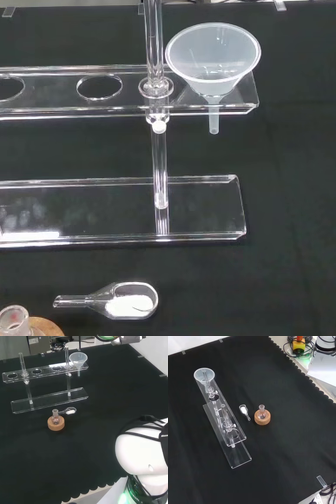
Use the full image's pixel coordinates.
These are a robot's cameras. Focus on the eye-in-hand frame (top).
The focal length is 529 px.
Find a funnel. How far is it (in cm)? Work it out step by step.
Position in the image: (213, 64)
Edge pixels: (167, 46), (236, 86)
Size in the image = sqrt((236 - 167)^2 + (86 - 46)^2) = 80 px
True size: about 7.8 cm
Depth = focal length * true size / size in the image = 529 * 7.8 / 80 = 51.6 cm
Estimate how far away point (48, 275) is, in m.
0.57
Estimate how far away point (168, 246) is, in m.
0.60
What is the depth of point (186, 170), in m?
0.70
